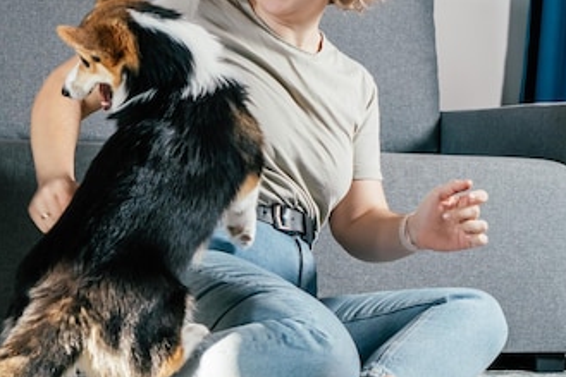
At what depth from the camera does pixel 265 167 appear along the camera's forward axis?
5.72ft

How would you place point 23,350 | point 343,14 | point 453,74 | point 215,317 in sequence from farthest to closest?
1. point 453,74
2. point 343,14
3. point 215,317
4. point 23,350

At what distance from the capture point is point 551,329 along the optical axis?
2.62 meters

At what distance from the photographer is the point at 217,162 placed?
1519 millimetres

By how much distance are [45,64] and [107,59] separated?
1419 millimetres

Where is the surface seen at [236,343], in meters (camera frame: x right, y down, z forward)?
(-0.06, 0.20, 1.54)

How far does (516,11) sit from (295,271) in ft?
7.30

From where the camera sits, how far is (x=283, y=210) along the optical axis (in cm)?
174

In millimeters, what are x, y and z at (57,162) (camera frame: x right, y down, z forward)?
(-304, -35, 1615)

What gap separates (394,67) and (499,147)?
0.42 m

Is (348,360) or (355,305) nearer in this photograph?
(348,360)

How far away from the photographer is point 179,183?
1492 millimetres

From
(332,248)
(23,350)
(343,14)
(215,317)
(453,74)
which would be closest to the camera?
(23,350)

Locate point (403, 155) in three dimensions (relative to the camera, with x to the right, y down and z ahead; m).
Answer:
(0.25, -0.07, 2.56)

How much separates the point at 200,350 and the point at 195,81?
13.5 inches

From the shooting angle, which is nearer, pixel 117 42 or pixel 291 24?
pixel 117 42

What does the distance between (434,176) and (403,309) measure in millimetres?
729

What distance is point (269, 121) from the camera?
1.76 meters

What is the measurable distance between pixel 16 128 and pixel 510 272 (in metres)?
1.17

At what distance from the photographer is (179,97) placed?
1487 millimetres

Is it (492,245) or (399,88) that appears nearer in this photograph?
(492,245)

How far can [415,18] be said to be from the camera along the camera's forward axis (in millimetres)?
3290

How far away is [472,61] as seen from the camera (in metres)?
3.74
